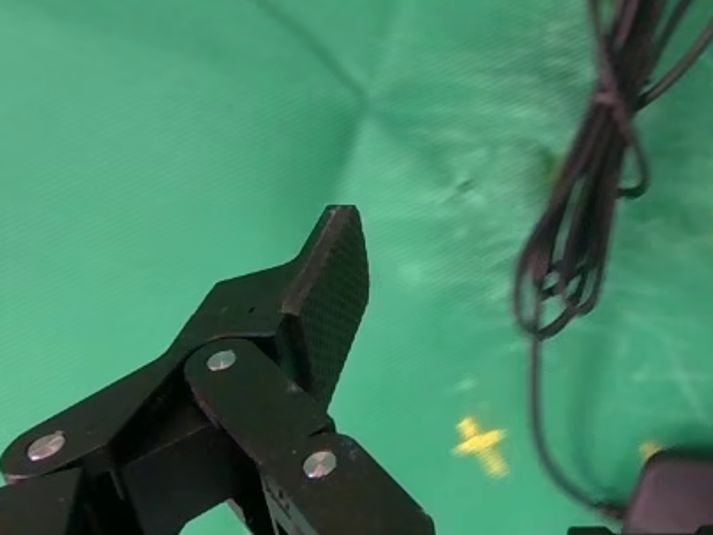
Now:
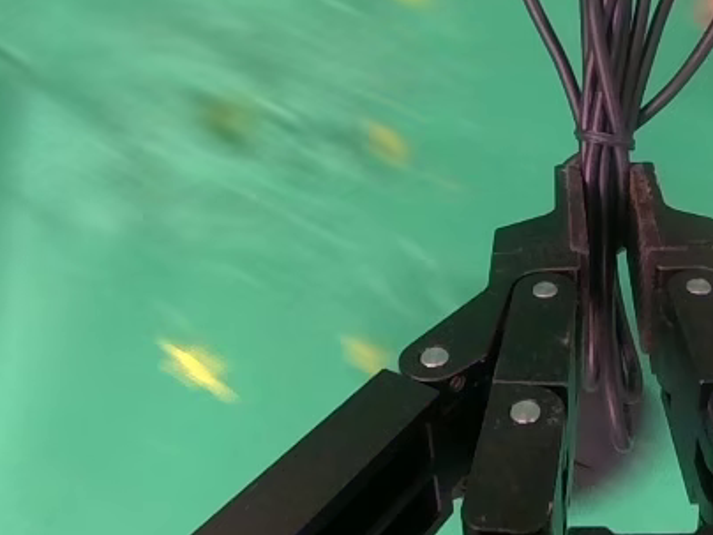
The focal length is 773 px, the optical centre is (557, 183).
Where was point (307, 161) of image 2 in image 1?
[634, 234]
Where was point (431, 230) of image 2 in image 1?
out of view
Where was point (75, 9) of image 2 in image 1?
[429, 39]
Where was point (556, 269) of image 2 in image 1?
on the gripper
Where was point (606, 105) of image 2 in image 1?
moved
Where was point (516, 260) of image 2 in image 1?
on the gripper
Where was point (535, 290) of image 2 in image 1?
on the gripper
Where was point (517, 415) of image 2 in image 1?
on the gripper
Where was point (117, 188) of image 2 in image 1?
[437, 239]
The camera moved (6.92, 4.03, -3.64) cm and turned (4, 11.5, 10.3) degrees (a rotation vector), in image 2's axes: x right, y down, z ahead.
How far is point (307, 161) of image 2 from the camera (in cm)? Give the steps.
In image 1: (634, 234)
Lens distortion: small
Corrected for the turn = (634, 234) rotated by (-4, -11.5, -10.3) degrees = (492, 288)
Shift in x = 492 - 307 = 185 px
Pixels from centre = 492 - 557 = -65 px
Depth = (focal length * move right - pixels from centre * move ahead) / shift = (773 * 6.92 - (-65) * (-3.64)) / 185 = (5349.16 - 236.6) / 185 = 5112.56 / 185 = 27.6 cm
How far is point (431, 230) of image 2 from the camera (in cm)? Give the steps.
In image 1: out of view, so can't triangulate
Estimated depth ~ 29.6 cm
